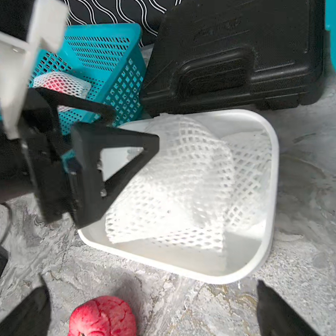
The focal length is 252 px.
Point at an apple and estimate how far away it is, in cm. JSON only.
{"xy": [102, 333], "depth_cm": 25.7}
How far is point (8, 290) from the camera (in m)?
0.45
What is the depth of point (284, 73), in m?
0.26
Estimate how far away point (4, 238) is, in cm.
52.3
